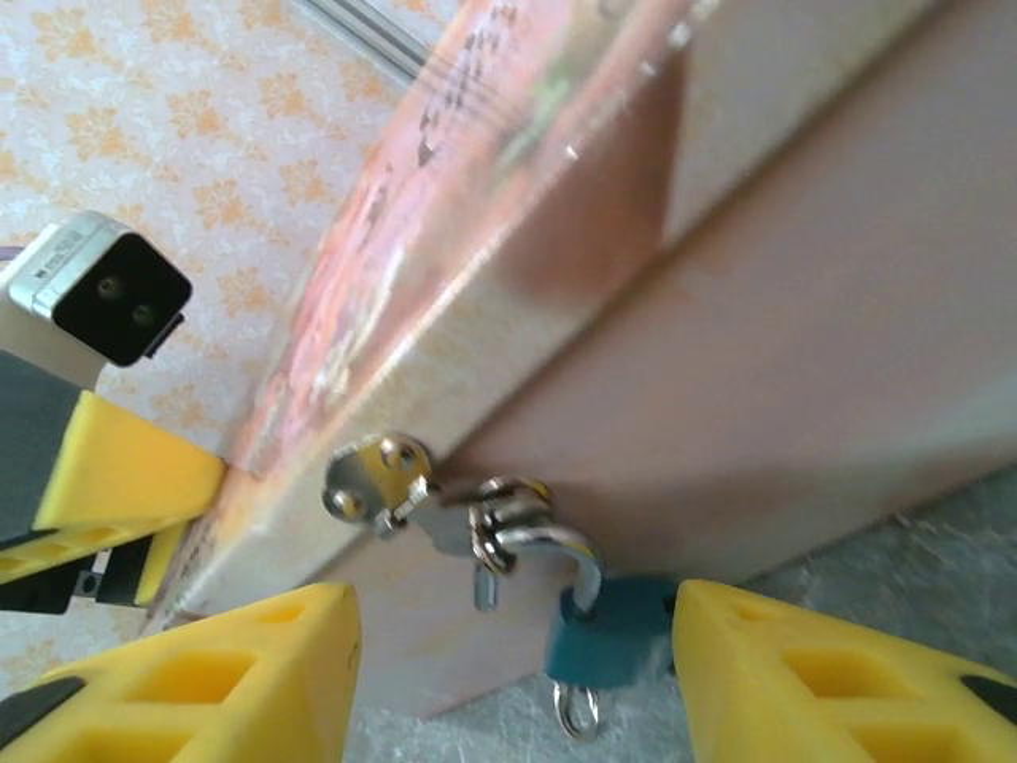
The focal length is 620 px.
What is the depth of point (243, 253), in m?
0.68
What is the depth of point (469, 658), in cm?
15.1
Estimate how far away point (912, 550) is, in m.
0.10
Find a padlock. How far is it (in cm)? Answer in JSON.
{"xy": [609, 647], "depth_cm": 11.1}
